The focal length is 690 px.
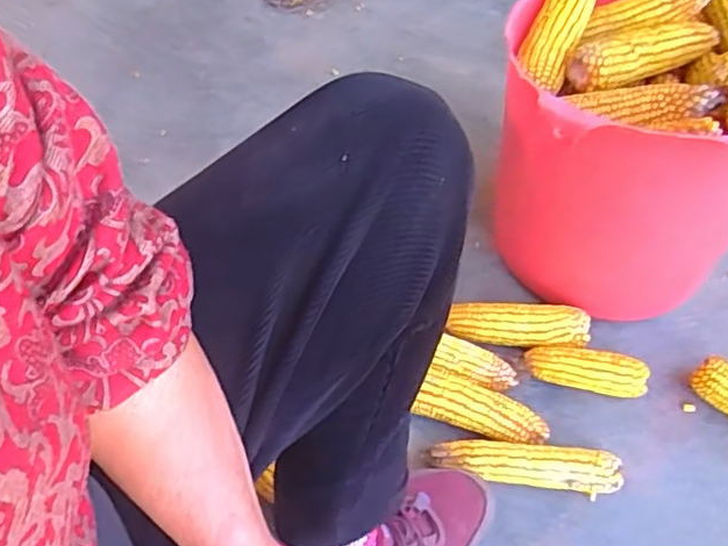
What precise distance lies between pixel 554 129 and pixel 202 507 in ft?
1.511

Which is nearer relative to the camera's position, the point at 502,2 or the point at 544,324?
the point at 544,324

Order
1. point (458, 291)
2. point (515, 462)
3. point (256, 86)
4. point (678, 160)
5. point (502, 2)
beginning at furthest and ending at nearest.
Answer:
point (502, 2), point (256, 86), point (458, 291), point (515, 462), point (678, 160)

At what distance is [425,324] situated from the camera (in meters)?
0.395

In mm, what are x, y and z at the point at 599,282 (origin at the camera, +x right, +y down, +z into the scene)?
(265, 11, 792)

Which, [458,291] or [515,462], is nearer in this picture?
[515,462]

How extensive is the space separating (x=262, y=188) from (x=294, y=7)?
3.486 ft

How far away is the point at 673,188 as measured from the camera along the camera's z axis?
2.149ft

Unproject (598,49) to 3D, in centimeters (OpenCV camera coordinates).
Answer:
(23.5, -22.5, 70.6)

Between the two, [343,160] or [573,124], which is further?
[573,124]

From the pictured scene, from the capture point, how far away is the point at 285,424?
39.0cm

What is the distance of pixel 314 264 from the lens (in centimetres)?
36.0

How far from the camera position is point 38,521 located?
220mm

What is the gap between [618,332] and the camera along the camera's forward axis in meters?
0.857

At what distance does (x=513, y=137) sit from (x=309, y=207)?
0.383 meters

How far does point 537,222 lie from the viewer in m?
0.743

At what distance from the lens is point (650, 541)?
0.699m

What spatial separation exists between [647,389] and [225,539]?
568mm

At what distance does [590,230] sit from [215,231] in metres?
0.477

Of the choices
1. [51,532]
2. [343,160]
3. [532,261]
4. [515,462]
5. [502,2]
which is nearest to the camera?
[51,532]

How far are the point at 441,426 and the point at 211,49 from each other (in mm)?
833

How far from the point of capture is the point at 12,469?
0.651ft

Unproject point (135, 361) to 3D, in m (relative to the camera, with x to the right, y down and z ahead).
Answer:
(-0.102, 0.040, 0.307)
